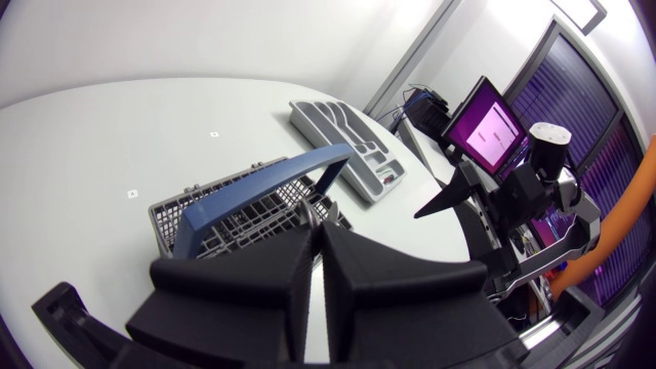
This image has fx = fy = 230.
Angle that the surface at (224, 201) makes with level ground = 12 deg
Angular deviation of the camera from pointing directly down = 53 deg
